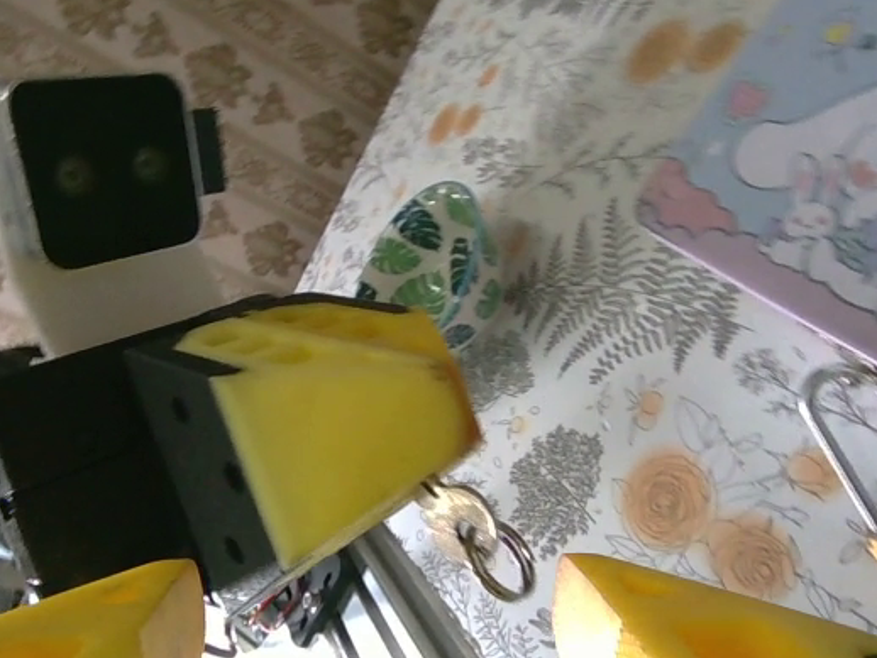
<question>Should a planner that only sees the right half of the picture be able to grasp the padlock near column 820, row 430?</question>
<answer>Yes</answer>
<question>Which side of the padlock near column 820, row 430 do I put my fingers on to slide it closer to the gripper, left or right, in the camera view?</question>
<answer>Right</answer>
